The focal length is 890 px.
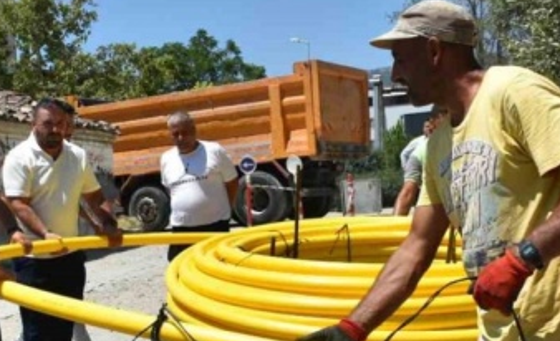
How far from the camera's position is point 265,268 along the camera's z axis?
4.68 meters

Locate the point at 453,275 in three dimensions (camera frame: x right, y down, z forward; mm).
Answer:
(843, 517, 4418)

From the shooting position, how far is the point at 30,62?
25344 millimetres

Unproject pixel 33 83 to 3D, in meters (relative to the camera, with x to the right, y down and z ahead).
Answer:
(-7.15, -2.53, 25.39)

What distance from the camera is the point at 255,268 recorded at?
4.72 m

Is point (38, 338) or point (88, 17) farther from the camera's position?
point (88, 17)

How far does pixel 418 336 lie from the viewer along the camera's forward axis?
12.3ft

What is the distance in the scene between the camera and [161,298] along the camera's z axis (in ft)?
33.6

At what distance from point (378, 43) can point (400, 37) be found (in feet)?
0.30

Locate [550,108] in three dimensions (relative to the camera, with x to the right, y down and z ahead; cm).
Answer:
(74, -17, 253)

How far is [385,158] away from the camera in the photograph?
33.2 meters

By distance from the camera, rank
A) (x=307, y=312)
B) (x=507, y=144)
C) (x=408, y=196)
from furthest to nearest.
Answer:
(x=408, y=196) → (x=307, y=312) → (x=507, y=144)

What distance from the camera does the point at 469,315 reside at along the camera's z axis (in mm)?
4131

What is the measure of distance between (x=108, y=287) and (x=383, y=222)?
19.2 ft

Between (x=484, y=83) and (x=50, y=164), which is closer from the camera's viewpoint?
(x=484, y=83)

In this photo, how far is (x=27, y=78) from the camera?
83.0 feet

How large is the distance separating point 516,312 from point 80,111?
58.0ft

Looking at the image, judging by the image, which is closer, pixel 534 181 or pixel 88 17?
pixel 534 181

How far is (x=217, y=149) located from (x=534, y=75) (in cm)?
452

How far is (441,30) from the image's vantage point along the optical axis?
2.74 meters

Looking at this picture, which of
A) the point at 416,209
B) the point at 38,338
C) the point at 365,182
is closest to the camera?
the point at 416,209

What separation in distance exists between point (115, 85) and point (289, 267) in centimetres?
2403

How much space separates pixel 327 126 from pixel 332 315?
13796 mm
